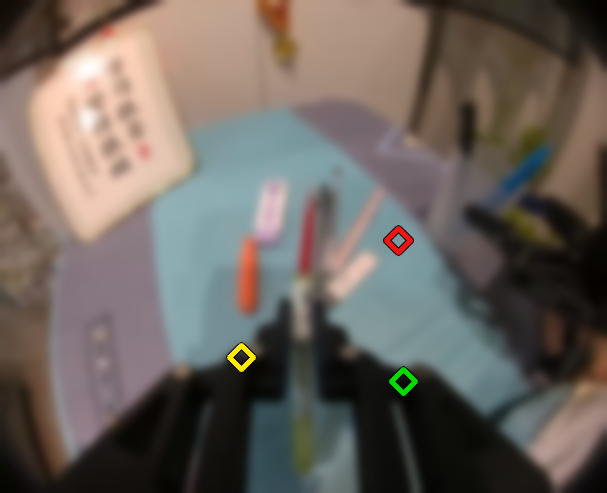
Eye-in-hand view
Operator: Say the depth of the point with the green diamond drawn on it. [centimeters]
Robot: 6.6 cm
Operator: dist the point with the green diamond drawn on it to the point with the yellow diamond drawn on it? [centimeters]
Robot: 5.7 cm
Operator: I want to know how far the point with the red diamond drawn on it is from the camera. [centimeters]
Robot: 20.6 cm
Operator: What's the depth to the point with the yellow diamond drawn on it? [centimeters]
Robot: 7.3 cm
